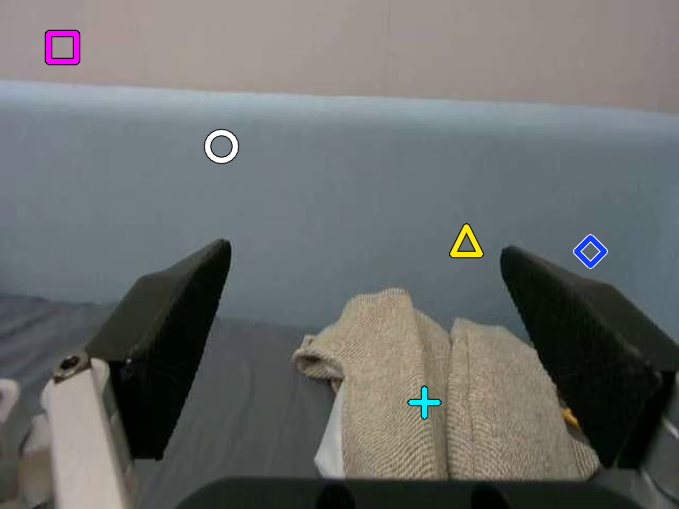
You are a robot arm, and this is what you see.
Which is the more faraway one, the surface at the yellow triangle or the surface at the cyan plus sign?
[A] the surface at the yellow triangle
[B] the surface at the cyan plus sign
[A] the surface at the yellow triangle

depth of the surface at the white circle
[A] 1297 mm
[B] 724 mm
[B] 724 mm

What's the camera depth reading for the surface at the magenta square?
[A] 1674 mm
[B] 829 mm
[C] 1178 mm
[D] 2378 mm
[B] 829 mm

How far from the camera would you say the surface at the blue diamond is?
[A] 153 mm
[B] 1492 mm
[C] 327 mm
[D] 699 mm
[D] 699 mm

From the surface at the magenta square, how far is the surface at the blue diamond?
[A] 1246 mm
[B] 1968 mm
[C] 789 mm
[A] 1246 mm

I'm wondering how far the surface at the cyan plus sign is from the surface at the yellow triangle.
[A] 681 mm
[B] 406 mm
[B] 406 mm

